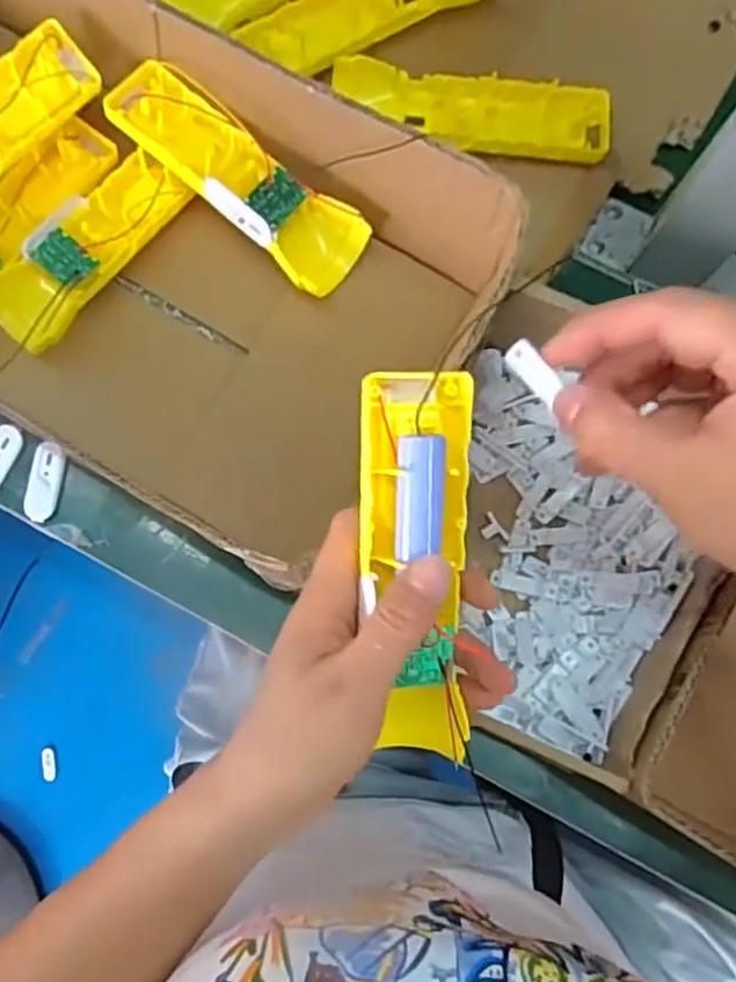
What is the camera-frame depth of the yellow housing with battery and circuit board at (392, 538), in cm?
29.5
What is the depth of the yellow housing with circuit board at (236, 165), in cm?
40.7
